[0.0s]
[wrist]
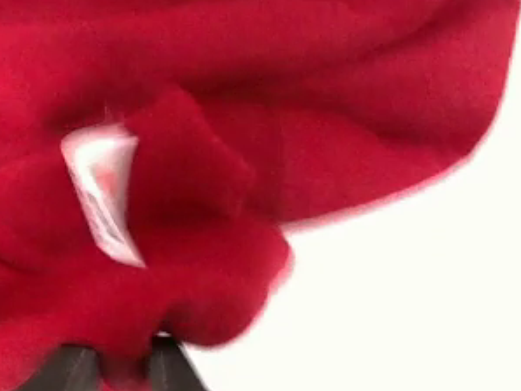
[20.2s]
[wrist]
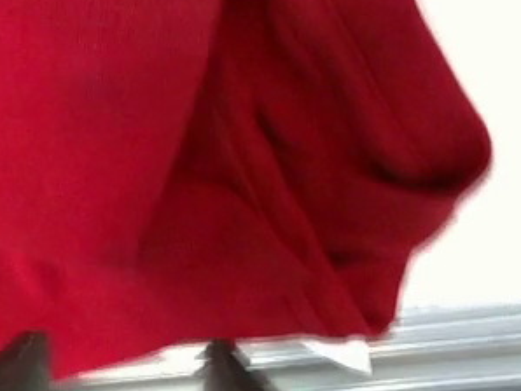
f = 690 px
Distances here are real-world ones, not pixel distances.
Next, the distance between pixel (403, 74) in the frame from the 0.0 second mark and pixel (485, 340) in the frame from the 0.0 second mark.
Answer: The segment joining pixel (403, 74) in the frame from the 0.0 second mark and pixel (485, 340) in the frame from the 0.0 second mark has a length of 12.6 cm.
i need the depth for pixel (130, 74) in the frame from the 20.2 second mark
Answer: The estimated depth of pixel (130, 74) in the frame from the 20.2 second mark from the camera is 16.6 cm.
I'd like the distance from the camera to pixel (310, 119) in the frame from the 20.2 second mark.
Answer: From where the picture was taken, pixel (310, 119) in the frame from the 20.2 second mark is about 19.0 cm away.
